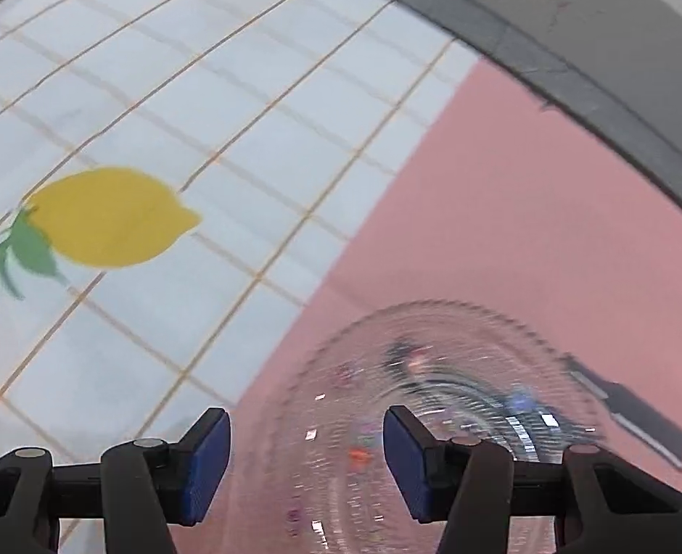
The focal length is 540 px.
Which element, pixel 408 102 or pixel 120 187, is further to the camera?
pixel 408 102

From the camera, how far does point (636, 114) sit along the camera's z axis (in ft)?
3.864

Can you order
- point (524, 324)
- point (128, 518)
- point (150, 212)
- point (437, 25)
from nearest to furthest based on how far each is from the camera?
point (128, 518), point (150, 212), point (524, 324), point (437, 25)

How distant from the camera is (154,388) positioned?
0.577 feet

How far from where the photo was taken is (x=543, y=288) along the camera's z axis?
0.251 meters

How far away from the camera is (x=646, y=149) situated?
1128 mm

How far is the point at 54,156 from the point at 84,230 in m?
0.042

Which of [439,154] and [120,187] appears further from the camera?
[439,154]

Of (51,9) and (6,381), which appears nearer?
(6,381)

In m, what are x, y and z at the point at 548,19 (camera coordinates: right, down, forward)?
(0.498, -0.611, 1.116)

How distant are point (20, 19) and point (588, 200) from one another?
34.0 cm

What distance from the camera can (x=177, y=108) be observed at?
235mm

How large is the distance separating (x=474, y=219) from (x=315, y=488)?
0.148 metres

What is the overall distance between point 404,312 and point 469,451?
4.64 inches

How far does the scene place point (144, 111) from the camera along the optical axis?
0.229 meters

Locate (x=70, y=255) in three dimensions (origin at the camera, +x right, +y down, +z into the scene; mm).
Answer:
(-102, -9, 188)

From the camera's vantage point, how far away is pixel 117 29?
24.9 centimetres

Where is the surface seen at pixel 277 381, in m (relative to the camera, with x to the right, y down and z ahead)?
(-0.023, 0.038, 0.191)

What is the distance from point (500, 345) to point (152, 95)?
0.196 metres

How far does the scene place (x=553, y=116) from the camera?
0.324 meters

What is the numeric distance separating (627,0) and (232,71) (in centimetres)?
114.1

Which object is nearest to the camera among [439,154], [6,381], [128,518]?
[128,518]

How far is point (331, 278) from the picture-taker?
0.712 ft
